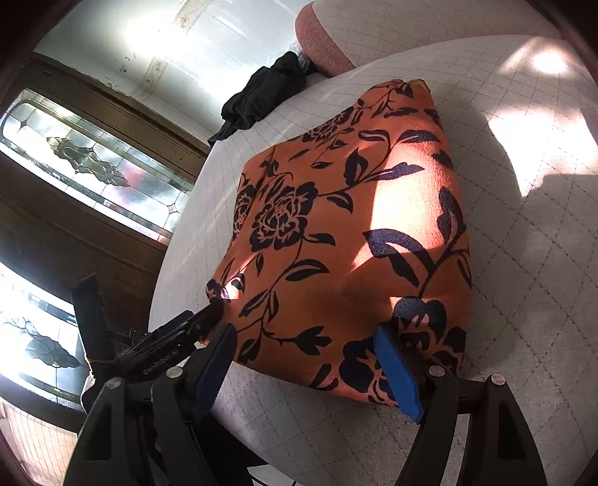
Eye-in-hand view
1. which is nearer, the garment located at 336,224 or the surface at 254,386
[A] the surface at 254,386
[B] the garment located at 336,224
B
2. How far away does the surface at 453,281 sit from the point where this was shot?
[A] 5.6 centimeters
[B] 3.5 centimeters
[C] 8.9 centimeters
C
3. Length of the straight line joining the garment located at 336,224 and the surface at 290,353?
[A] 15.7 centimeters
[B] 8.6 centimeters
B
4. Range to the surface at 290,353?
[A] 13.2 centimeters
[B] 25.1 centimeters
A
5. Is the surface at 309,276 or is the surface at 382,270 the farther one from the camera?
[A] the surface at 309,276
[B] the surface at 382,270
A
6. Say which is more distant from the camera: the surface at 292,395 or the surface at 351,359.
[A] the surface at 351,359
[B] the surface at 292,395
B
